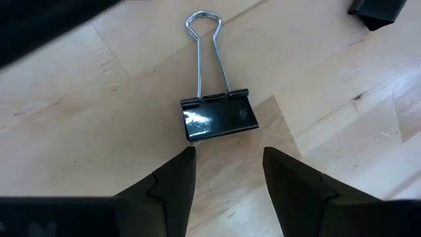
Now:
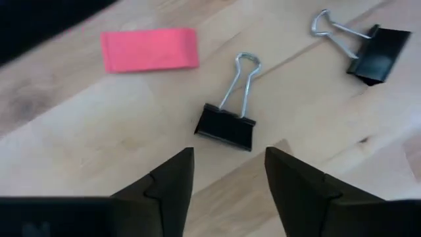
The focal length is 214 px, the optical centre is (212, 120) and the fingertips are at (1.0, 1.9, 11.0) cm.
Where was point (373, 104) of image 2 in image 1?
[371, 54]
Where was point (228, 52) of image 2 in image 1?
out of view
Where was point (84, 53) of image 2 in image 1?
out of view
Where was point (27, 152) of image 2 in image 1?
out of view
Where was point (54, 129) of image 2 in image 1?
out of view
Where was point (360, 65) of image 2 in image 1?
[365, 1]
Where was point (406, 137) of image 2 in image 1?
[399, 94]
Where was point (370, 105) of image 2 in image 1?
[368, 56]
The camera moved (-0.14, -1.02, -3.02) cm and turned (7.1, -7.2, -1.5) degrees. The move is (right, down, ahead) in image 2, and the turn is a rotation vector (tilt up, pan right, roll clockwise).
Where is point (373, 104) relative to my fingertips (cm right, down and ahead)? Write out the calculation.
Match in image 1: (371, 54)
Lens distortion: small
Corrected for the turn = (371, 54) rotated by (-7.1, 7.2, 1.5) degrees = (413, 81)
Disparity in x = 413 - 373 = 40 px
Pixels from centre = 413 - 212 = 201 px
Depth = (focal length * move right - pixels from centre * move ahead) / disparity = (214 * (-0.14) - 201 * (-3.02)) / 40 = (-29.96 - (-607.02)) / 40 = 577.06 / 40 = 14.4 cm
Right of the camera ~ 11.0 cm
Down from the camera ~ -1.1 cm
Offset = (right, down, depth) - fingertips = (11.0, -1.1, 14.4) - (1.0, 1.9, 11.0) = (10.0, -3.0, 3.4) cm
Would the fingertips close on that exact spot? no
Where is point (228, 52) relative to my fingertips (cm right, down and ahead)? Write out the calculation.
Match in image 1: out of view, so can't triangulate
Depth by eye ~ 12.5 cm
Right of the camera = (x - centre x) * depth / focal length = (228 - 212) * 12.5 / 214 = 0.9 cm
Down from the camera = (y - centre y) * depth / focal length = (52 - 120) * 12.5 / 214 = -4.0 cm
Offset = (right, down, depth) - fingertips = (0.9, -4.0, 12.5) - (1.0, 1.9, 11.0) = (-0.1, -5.9, 1.5) cm
Would the fingertips close on that exact spot? no
